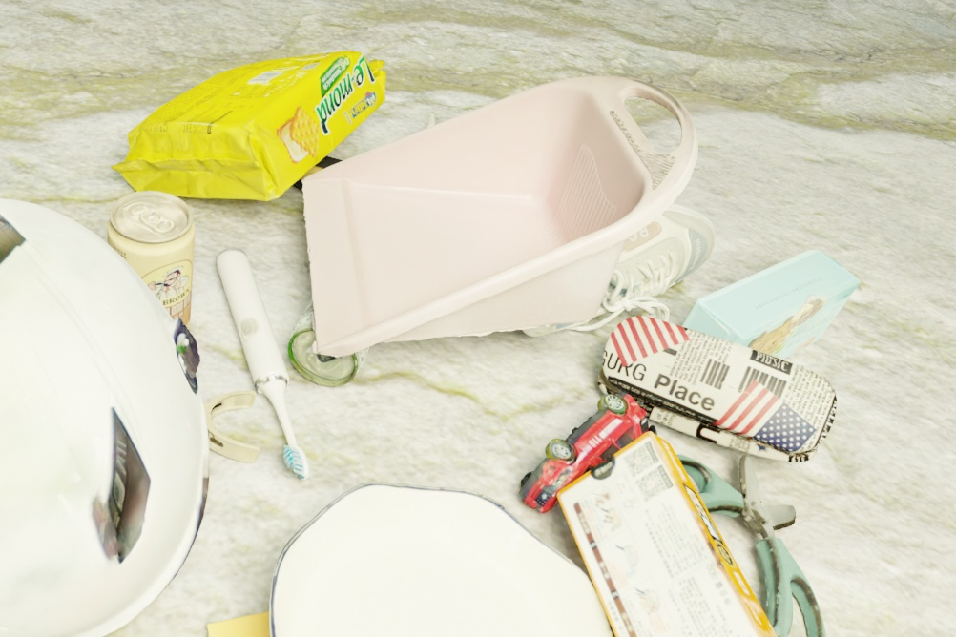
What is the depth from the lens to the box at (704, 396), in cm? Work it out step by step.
Edges: (604, 353), (830, 428)
Real size across the view ≈ 17.6 cm
Size in the image = √((830 - 604)² + (428 - 353)²) = 238 px
Focal length ≈ 880 px
Depth = focal length × real size / size in the image = 880 × 17.6 / 238 = 65.1 cm
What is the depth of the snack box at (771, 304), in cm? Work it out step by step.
Edges: (691, 329), (839, 263)
Real size across the view ≈ 13.6 cm
Size in the image = √((839 - 691)² + (329 - 263)²) = 162 px
Depth = focal length × real size / size in the image = 880 × 13.6 / 162 = 73.9 cm
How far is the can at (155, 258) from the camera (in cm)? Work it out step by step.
Edges: (173, 195), (173, 318)
Real size across the view ≈ 8.7 cm
Size in the image = 318 - 195 = 123 px
Depth = focal length × real size / size in the image = 880 × 8.7 / 123 = 62.2 cm
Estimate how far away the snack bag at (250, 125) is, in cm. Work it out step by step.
Edges: (113, 167), (385, 99)
Real size across the view ≈ 25.7 cm
Size in the image = √((385 - 113)² + (167 - 99)²) = 280 px
Depth = focal length × real size / size in the image = 880 × 25.7 / 280 = 80.8 cm
